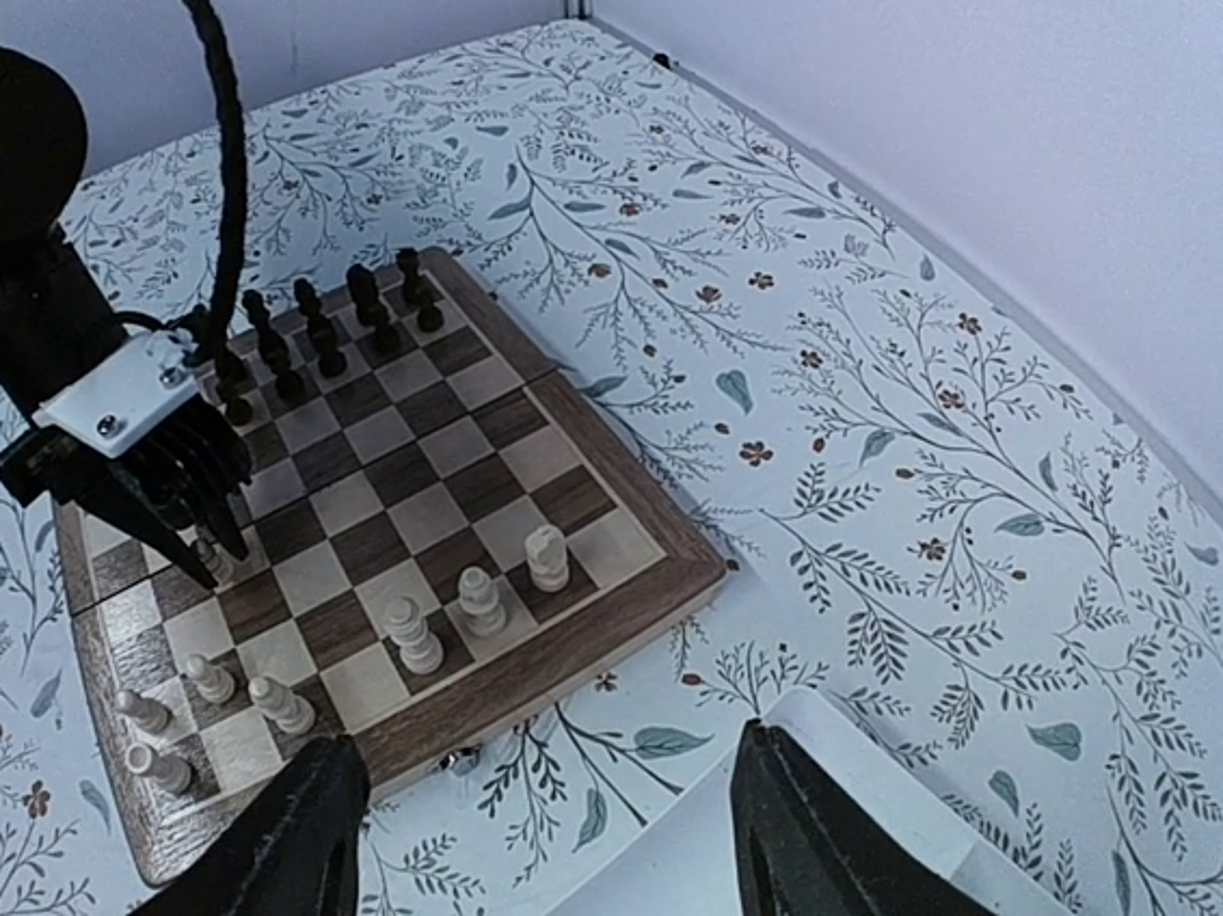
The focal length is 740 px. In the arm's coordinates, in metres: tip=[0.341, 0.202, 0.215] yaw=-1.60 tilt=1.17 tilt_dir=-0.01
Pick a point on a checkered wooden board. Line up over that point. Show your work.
Checkered wooden board: at (413, 467)
Where the gripper would land: (572, 876)
Error right in the image ≈ -0.071 m
Error up in the image ≈ 0.188 m
Image right, in the arm's axes = (cos(yaw), sin(yaw)) = (cos(-1.60), sin(-1.60)) = (-0.029, -1.000)
Image up, in the arm's axes = (-sin(yaw), cos(yaw)) = (1.000, -0.029)
Move = error right × image right + error up × image up = -0.071 × (-0.029, -1.000) + 0.188 × (1.000, -0.029) = (0.190, 0.066) m
Target = tip + move = (0.341, 0.202) + (0.190, 0.066) = (0.531, 0.268) m
Distance to move = √(0.190² + 0.066²) = 0.201 m
Lined up to begin with (within 0.02 m)? 0.201 ≥ 0.02, so no
